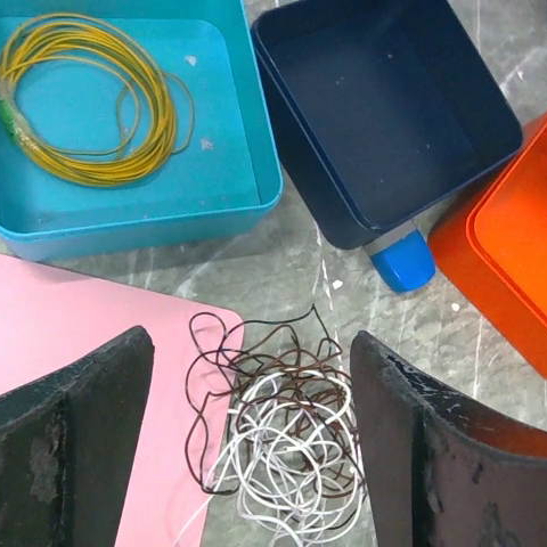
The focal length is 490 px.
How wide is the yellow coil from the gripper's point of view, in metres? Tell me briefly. Measured across, the yellow coil comes to 0.135 m.
